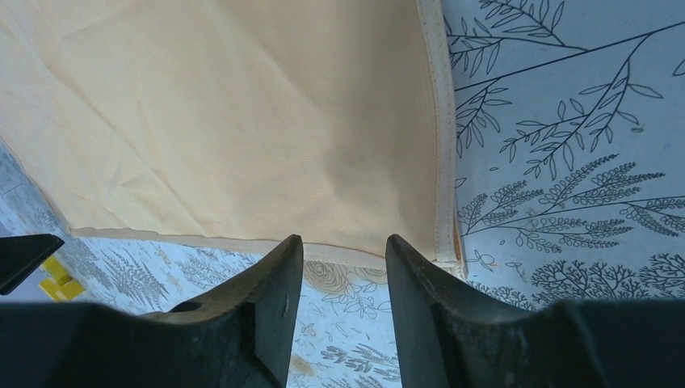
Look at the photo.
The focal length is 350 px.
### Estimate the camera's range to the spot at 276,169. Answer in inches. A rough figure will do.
about 8in

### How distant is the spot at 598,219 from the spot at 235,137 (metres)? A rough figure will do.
about 0.17m

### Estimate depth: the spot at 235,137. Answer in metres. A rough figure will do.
about 0.20m

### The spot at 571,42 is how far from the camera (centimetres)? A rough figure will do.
about 10cm

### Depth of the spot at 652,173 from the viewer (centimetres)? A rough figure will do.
about 11cm

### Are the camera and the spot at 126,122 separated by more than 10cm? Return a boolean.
true

